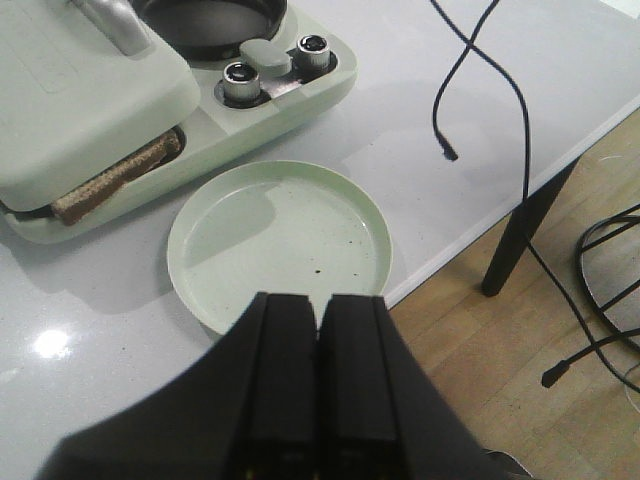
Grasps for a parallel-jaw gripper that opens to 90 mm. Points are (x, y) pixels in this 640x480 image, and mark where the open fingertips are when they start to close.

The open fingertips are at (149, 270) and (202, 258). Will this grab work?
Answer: Yes

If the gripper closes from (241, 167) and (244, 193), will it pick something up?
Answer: Yes

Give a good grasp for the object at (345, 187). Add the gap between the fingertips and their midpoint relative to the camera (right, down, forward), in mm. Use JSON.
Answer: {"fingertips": [[159, 239], [201, 238]], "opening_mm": 35, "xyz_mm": [-119, 18, 417]}

